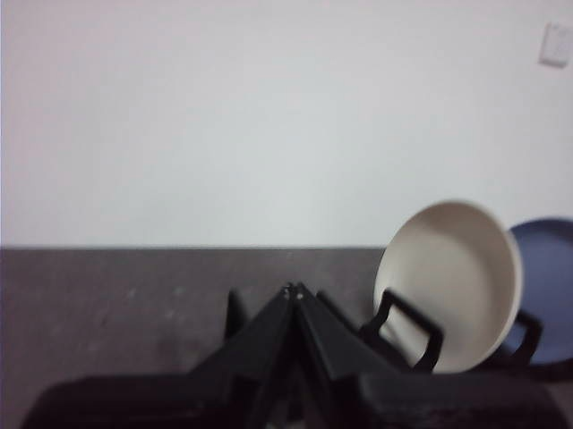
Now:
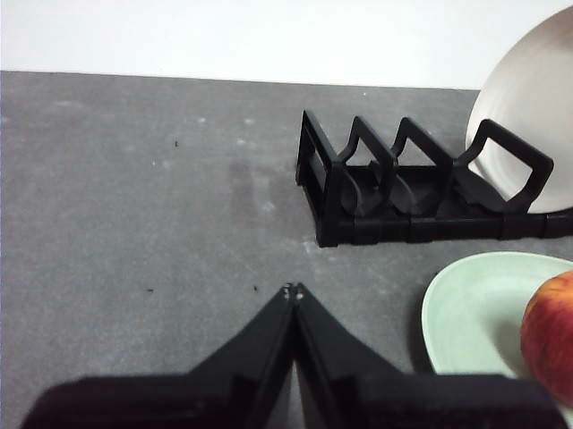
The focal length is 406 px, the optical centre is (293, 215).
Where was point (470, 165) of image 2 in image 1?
[381, 328]
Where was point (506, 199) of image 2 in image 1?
[411, 365]
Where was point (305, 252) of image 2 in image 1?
out of view
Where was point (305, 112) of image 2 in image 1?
[232, 290]
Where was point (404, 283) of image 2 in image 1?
out of view
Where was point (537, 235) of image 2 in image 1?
hidden
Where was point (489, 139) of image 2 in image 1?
[393, 305]
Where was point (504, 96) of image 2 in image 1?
[400, 268]
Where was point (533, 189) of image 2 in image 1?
[432, 355]
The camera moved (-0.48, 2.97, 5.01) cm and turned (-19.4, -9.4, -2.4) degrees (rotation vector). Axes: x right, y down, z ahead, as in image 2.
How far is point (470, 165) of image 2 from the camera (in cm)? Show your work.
Match in image 1: (381, 328)
Lens distortion: small
Corrected for the turn = (381, 328) rotated by (19.4, 9.4, 2.4) degrees = (448, 194)
Parallax in y = 194 - 165 = 29 px
Pixels from centre = 194 - 215 = -21 px
Depth = (focal length * move down - pixels from centre * move ahead) / parallax = (406 * 2.97 - (-21) * 5.01) / 29 = (1205.82 - (-105.21)) / 29 = 1311.03 / 29 = 45.2 cm
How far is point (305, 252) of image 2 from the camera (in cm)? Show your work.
Match in image 1: out of view, so can't triangulate
Depth by eye ≈ 33.4 cm
